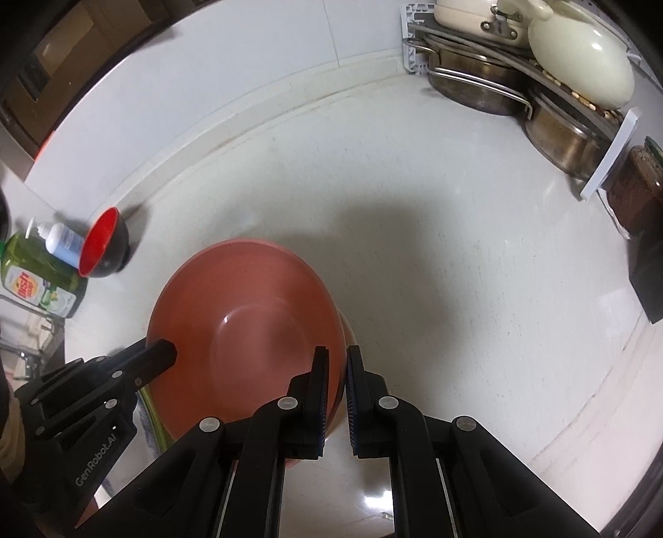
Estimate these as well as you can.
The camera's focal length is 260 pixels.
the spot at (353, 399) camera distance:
8.2 centimeters.
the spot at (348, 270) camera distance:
23.3 centimeters.
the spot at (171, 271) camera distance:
27.7 centimeters.
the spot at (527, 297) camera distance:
19.1 centimeters.
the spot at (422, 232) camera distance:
23.4 centimeters.
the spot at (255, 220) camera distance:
27.6 centimeters.
